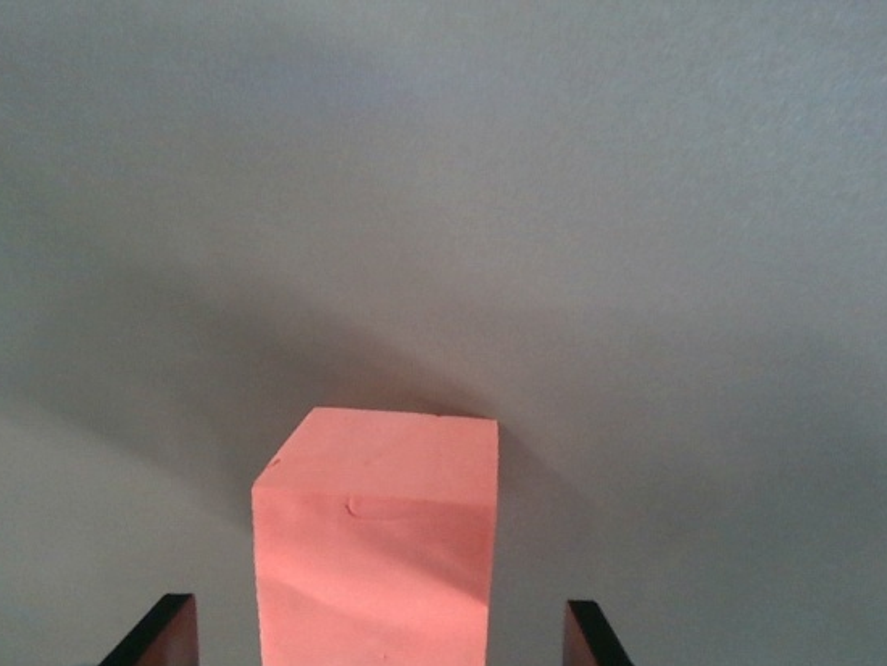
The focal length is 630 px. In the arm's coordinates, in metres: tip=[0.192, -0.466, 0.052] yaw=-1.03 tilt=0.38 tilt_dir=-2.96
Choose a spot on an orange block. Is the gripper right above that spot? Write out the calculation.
Orange block: at (379, 550)
Going straight down, the gripper lands at: (381, 630)
Error right in the image ≈ 0.000 m
Error up in the image ≈ 0.026 m
Image right, in the arm's axes = (cos(yaw), sin(yaw)) = (cos(-1.03), sin(-1.03)) = (0.515, -0.857)
Image up, in the arm's axes = (-sin(yaw), cos(yaw)) = (0.857, 0.515)
Move = error right × image right + error up × image up = 0.000 × (0.515, -0.857) + 0.026 × (0.857, 0.515) = (0.022, 0.013) m
New position = tip + move = (0.192, -0.466) + (0.022, 0.013) = (0.214, -0.453) m
Distance to move = √(0.022² + 0.013²) = 0.026 m
Lined up (within 0.02 m)? 0.026 ≥ 0.02, so no
